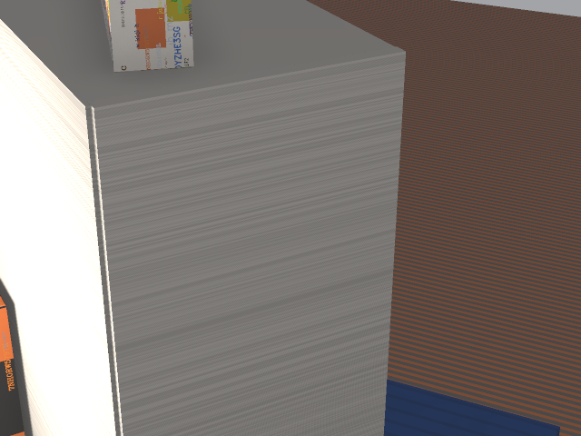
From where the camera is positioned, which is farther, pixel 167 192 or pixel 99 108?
pixel 167 192

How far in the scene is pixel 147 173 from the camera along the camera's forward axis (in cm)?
69.2

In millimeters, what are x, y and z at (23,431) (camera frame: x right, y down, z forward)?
(-282, 225, 1106)

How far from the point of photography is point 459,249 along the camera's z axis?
3.169 metres

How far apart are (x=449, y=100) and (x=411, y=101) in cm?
15.6

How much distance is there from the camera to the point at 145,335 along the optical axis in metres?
0.747

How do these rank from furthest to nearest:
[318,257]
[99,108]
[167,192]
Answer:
[318,257], [167,192], [99,108]

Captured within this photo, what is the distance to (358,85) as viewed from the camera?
2.442 ft

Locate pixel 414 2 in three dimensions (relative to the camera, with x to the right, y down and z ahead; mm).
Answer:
(645, -1123, 5470)

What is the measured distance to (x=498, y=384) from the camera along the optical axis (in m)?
2.576

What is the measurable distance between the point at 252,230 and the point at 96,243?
114 millimetres

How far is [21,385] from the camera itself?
1.116 metres

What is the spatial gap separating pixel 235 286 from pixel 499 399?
1880mm

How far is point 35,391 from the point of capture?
1045 millimetres

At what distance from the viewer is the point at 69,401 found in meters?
0.905

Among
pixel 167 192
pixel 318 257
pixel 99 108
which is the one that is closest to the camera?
pixel 99 108

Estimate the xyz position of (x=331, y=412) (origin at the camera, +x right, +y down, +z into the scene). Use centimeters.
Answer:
(3.4, 16.2, 87.2)

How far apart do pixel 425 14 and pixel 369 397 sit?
4583mm

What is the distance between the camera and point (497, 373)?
8.580 ft

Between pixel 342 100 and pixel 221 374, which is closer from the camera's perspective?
pixel 342 100

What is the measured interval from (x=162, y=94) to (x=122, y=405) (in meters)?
0.236

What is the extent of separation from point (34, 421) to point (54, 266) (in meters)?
0.316

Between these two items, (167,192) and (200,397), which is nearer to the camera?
(167,192)
